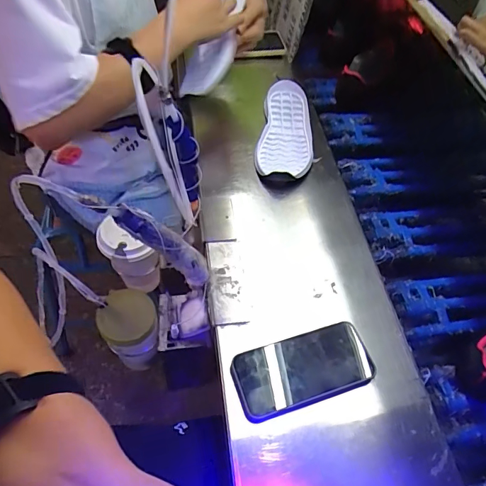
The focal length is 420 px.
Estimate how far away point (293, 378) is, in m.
0.489
